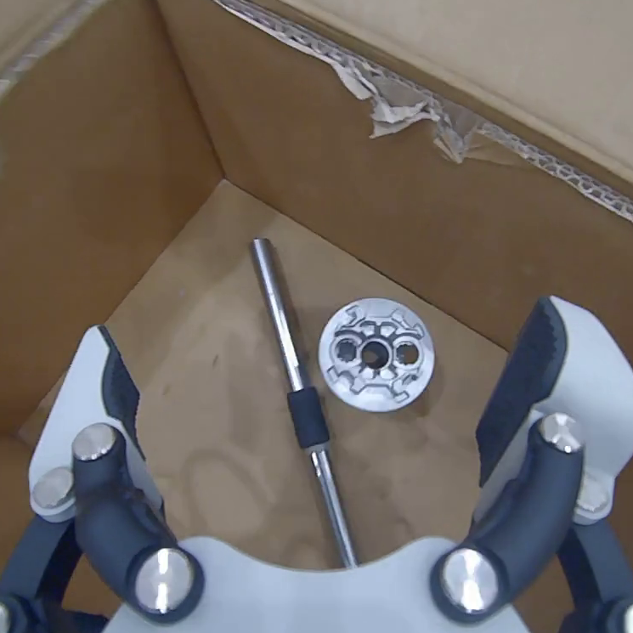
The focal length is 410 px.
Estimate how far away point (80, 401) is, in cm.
8.9
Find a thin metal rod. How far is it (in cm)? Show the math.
Location: (263, 256)
Edge pixels: (258, 239), (299, 390)
Size in pixels = √((299 - 258)² + (390 - 239)²) = 156 px
True size ≈ 10.0 cm
Depth = focal length · true size / size in pixels = 410 · 10.0 / 156 = 26.3 cm
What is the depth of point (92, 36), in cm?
15.3
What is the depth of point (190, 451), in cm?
24.7
